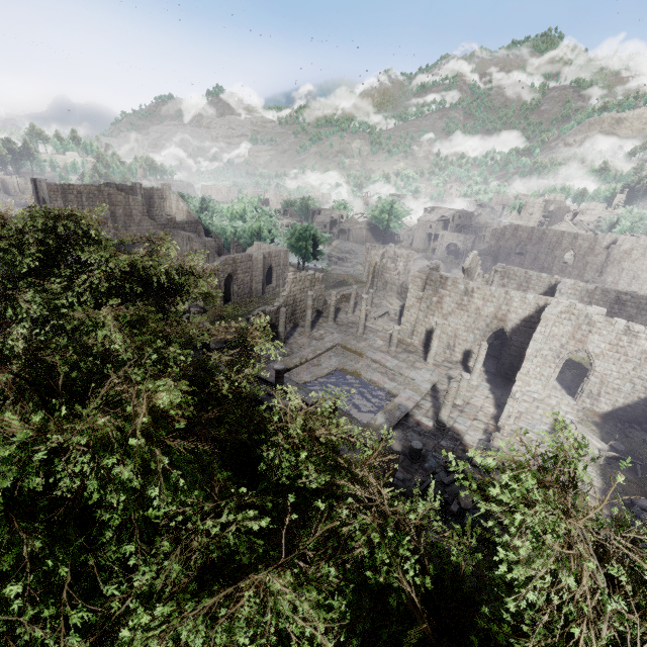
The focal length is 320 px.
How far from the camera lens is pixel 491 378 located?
25672 millimetres

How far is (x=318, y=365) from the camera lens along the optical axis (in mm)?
25750

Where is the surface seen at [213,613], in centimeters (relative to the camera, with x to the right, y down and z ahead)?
(-103, 272, 304)

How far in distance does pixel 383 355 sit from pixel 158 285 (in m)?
17.6

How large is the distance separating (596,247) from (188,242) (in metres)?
68.9

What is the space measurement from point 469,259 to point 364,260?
62.9 ft

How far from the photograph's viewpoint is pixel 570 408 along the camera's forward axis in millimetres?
22750

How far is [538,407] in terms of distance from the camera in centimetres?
2255

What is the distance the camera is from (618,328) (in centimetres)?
2072

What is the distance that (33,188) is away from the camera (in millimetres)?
40812

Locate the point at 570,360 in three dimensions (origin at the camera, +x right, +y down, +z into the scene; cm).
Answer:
(2266, 338, 2966)

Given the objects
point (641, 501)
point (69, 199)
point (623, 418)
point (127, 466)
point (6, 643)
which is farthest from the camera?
point (69, 199)

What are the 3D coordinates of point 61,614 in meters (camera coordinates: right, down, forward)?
(-2.69, 2.98, 3.32)

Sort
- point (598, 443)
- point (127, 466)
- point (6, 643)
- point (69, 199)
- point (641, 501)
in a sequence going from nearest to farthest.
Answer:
1. point (127, 466)
2. point (6, 643)
3. point (641, 501)
4. point (598, 443)
5. point (69, 199)

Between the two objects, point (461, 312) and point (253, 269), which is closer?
point (461, 312)

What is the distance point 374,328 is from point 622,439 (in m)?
19.5

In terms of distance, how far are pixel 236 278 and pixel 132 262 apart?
28164 millimetres

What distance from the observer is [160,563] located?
4051 mm

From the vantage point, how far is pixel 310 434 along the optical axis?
23.3 ft

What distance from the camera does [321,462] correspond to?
6387 millimetres

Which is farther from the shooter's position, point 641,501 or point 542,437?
point 542,437

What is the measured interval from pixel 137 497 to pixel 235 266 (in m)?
36.7

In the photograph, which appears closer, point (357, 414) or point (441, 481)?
point (441, 481)
